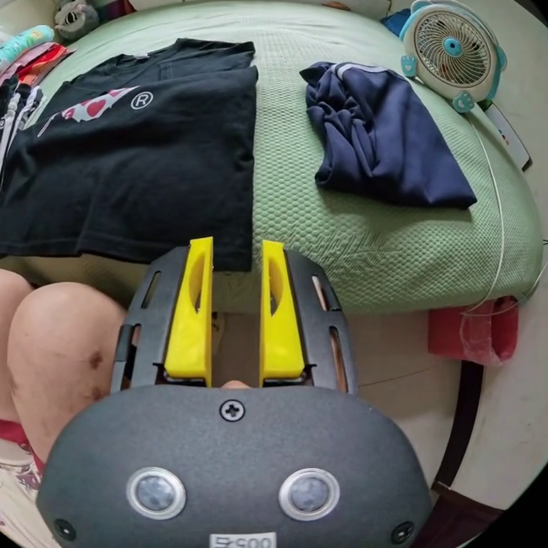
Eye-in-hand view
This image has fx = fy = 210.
Query: Okay, pixel (141, 96) versus pixel (409, 371): which one's closer to the camera?
Result: pixel (141, 96)
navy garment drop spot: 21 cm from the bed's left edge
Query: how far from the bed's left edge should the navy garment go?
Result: it should go 21 cm from the left edge of the bed.
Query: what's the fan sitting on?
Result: it's on the bed, near the far right corner.
Query: Camera distance of pixel (316, 311) (cm)?
Result: ~8.2 centimetres
Query: What depth does the camera see the crumpled navy garment at pixel (383, 137) at (cm)?
Result: ~20.9 centimetres
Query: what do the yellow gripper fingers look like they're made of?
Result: they look like they're made of plastic.
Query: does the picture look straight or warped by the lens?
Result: warped, like a fisheye
